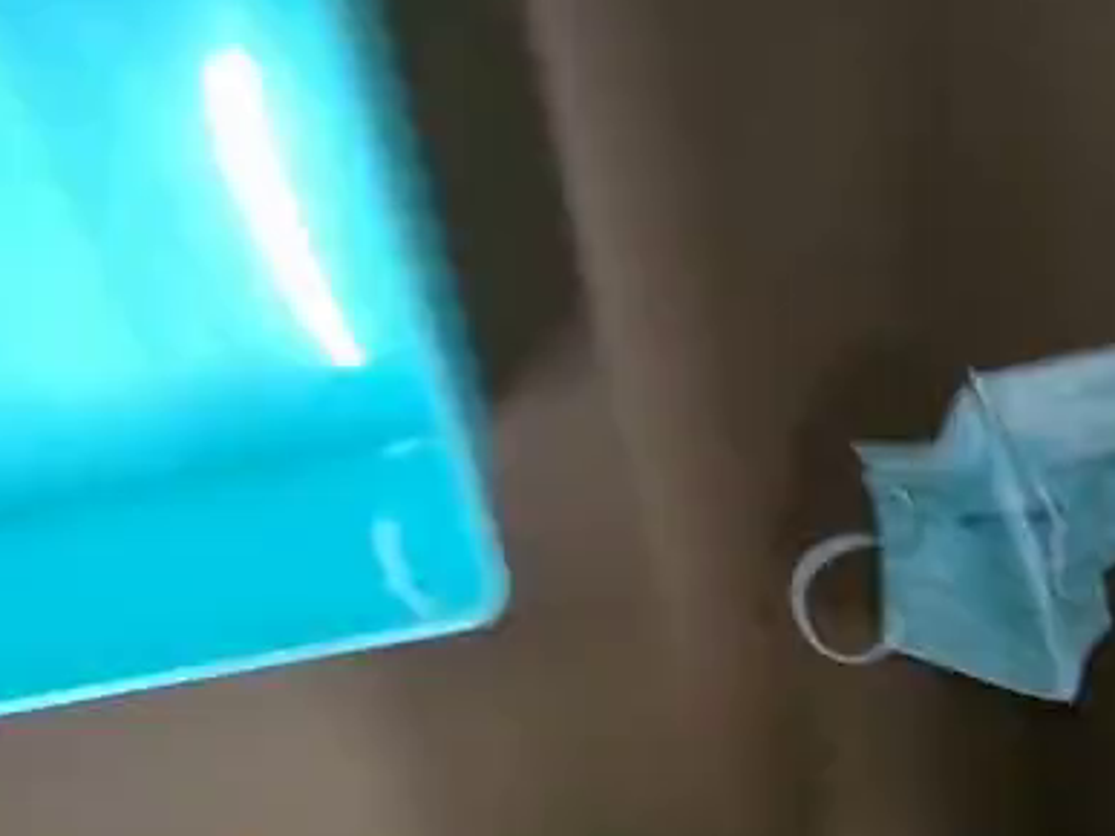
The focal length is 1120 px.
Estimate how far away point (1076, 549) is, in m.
0.422
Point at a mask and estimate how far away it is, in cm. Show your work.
Position in the image: (1001, 534)
Edge pixels: (943, 668), (995, 373)
Apparent span = sqrt((995 - 943)^2 + (668 - 373)^2) = 300 px
Real span: about 11.2 cm
Distance from the camera = focal length * real span / apparent span = 1120 * 11.2 / 300 = 41.8 cm
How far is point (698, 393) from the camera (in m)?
0.385
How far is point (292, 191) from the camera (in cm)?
33.6
